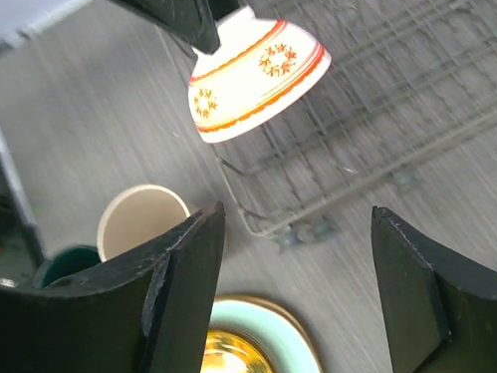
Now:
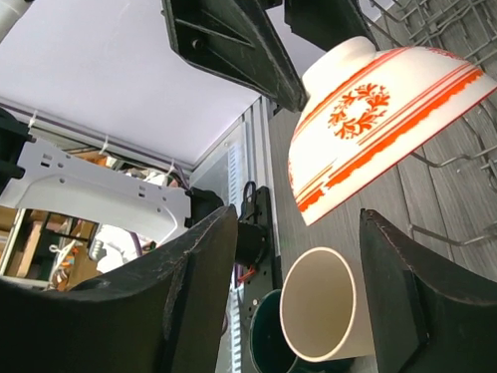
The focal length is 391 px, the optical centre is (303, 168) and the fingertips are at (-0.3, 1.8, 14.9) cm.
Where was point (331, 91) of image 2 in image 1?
[251, 44]
